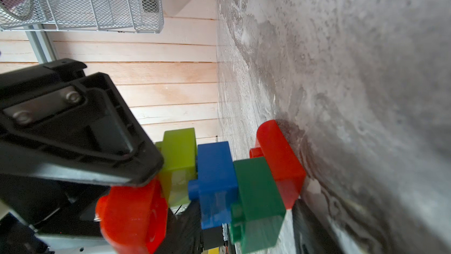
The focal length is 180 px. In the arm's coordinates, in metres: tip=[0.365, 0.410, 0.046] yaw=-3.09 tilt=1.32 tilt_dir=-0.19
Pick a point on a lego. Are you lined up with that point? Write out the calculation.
Lego: at (259, 209)
Spot straight below the gripper: (249, 210)
Gap right in the picture: about 0.013 m
Gap up in the picture: about 0.010 m
Picture right, in the arm's axes = (cos(yaw), sin(yaw)) = (cos(-3.09), sin(-3.09)) = (-0.999, -0.052)
Picture up, in the arm's axes = (-sin(yaw), cos(yaw)) = (0.052, -0.999)
Move = gap right * picture right + gap up * picture up = 0.013 * (-0.999, -0.052) + 0.010 * (0.052, -0.999) = (-0.012, -0.011) m
Goal = tip + move = (0.365, 0.410) + (-0.012, -0.011) = (0.353, 0.399) m
Length of the move = sqrt((-0.012)^2 + (-0.011)^2) = 0.016 m
Lined up (within 0.02 m)? 0.016 < 0.02, so yes
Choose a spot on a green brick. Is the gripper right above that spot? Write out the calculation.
Green brick: at (178, 147)
Spot straight below the gripper: (249, 210)
Gap right in the picture: about -0.031 m
Gap up in the picture: about 0.024 m
Picture right, in the arm's axes = (cos(yaw), sin(yaw)) = (cos(-3.09), sin(-3.09)) = (-0.999, -0.052)
Picture up, in the arm's axes = (-sin(yaw), cos(yaw)) = (0.052, -0.999)
Move = gap right * picture right + gap up * picture up = -0.031 * (-0.999, -0.052) + 0.024 * (0.052, -0.999) = (0.032, -0.022) m
Goal = tip + move = (0.365, 0.410) + (0.032, -0.022) = (0.397, 0.388) m
Length of the move = sqrt(0.032^2 + (-0.022)^2) = 0.039 m
Lined up (within 0.02 m)? 0.039 >= 0.02, so no
